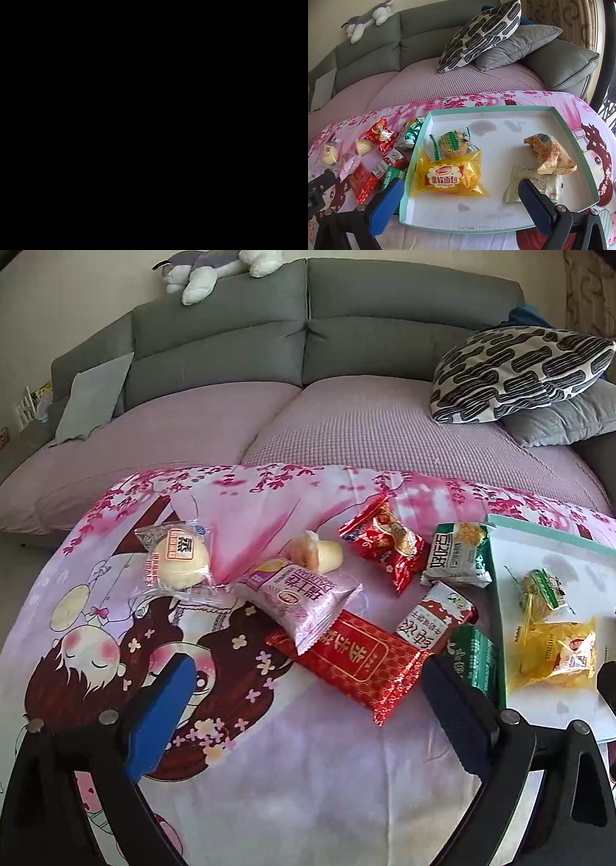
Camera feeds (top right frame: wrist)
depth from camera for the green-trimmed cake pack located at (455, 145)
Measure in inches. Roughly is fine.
9 in.
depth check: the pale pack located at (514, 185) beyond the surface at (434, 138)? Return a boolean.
False
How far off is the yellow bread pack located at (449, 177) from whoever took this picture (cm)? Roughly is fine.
16 cm.
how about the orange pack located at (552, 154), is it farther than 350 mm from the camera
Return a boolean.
False
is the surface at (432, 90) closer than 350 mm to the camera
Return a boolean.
False
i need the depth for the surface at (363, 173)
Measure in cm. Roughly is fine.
19 cm.
